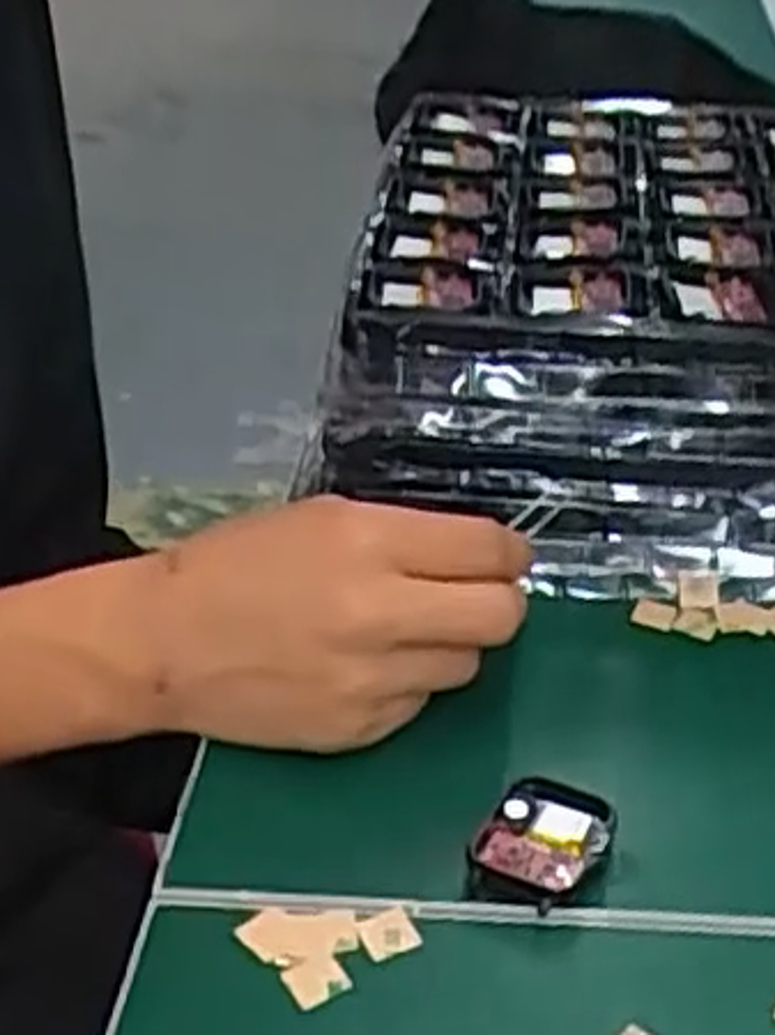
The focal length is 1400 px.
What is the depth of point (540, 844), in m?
0.421
